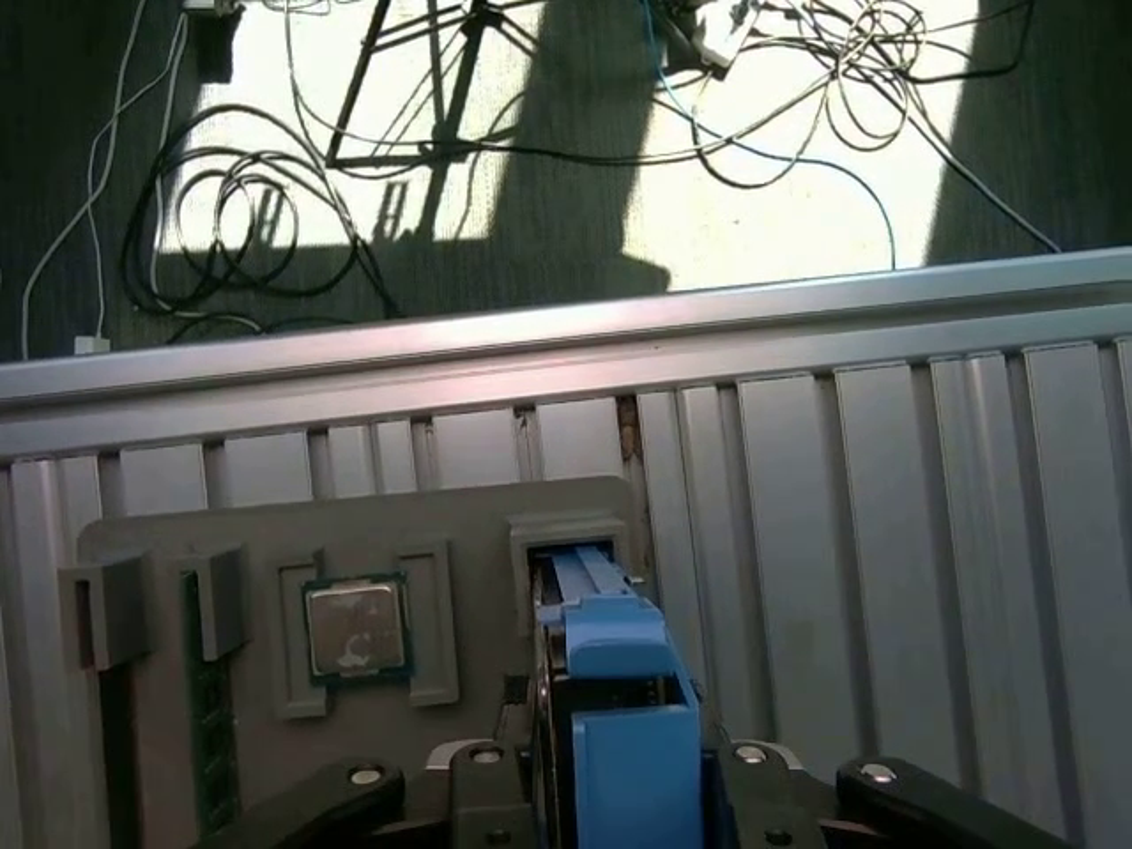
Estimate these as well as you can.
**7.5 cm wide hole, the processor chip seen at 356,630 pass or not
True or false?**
true

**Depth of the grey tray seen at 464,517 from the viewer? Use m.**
roughly 0.260 m

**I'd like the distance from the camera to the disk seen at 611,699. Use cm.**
roughly 11.6 cm

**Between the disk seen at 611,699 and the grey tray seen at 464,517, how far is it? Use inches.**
roughly 6.0 in

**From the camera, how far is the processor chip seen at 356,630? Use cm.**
roughly 24.6 cm

